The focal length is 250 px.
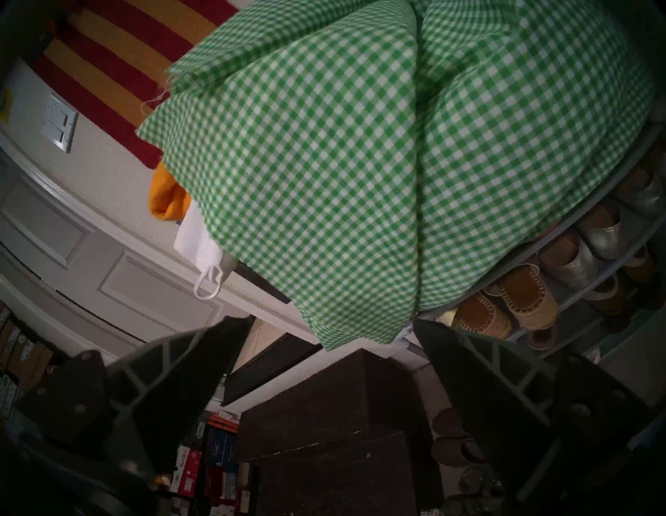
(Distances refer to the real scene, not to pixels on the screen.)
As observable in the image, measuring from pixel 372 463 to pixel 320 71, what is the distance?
3.508 ft

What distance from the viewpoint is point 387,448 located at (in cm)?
78.6

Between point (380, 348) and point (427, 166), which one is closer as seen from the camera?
point (427, 166)

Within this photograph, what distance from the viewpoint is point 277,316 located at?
801 millimetres

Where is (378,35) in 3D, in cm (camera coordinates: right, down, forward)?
(1.9, -8.8, 8.8)

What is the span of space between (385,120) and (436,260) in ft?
0.27

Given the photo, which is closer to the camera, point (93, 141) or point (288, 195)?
point (288, 195)

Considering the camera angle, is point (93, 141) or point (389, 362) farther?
point (389, 362)

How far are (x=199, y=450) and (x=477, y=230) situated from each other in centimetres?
185.9

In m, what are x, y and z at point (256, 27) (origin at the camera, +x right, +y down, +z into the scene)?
(-0.044, -0.134, 0.126)

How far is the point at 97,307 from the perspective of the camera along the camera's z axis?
3.479 ft

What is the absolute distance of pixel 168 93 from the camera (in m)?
0.41

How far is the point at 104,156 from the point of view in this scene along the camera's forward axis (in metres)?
0.48

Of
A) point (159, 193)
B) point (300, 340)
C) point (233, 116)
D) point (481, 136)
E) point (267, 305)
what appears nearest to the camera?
point (481, 136)

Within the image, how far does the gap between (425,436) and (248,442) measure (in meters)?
0.85

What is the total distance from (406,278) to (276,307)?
0.69m

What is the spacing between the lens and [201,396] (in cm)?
7.7

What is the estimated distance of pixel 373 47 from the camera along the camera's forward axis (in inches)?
3.52

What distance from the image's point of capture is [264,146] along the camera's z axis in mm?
122

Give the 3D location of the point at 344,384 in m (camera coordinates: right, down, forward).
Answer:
(0.047, 0.452, 0.870)

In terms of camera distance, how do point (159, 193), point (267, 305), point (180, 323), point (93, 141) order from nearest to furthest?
point (159, 193), point (93, 141), point (267, 305), point (180, 323)

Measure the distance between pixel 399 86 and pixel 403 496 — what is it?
0.99m

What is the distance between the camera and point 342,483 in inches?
32.51
